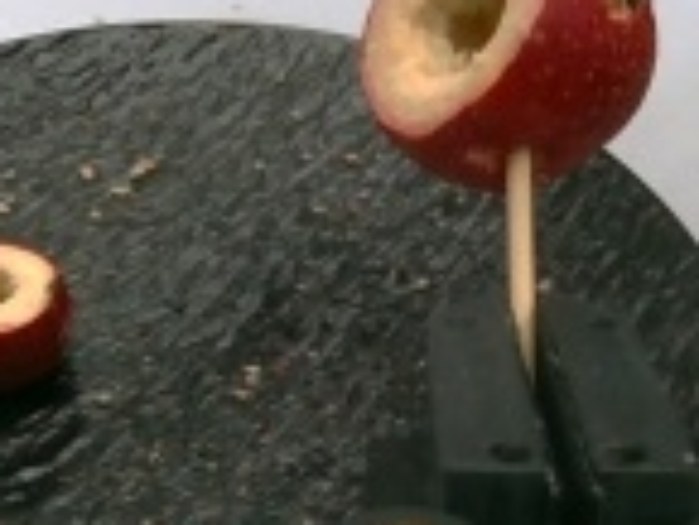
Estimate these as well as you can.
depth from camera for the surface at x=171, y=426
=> Roughly 19.9 cm
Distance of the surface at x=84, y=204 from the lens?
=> Roughly 24.2 cm
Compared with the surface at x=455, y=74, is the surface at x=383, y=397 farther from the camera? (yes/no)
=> Yes
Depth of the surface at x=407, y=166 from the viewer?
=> Roughly 26.0 cm
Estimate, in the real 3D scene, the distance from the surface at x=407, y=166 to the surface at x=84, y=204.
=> Roughly 7.7 cm
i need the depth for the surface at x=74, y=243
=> Roughly 23.3 cm
